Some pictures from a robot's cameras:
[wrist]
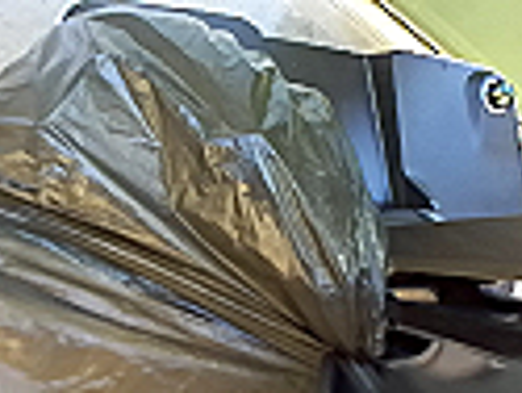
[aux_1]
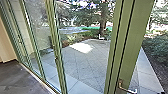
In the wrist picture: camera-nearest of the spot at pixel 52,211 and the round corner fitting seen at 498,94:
spot at pixel 52,211
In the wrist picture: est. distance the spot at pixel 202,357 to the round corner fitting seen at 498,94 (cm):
62.1
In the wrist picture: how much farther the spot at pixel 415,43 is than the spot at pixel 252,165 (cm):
73.5
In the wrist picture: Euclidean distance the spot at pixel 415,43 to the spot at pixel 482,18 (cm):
22.5
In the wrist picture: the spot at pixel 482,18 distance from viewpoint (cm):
93.1
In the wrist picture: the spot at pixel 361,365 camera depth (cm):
11.0
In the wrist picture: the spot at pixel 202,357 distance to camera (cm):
12.4
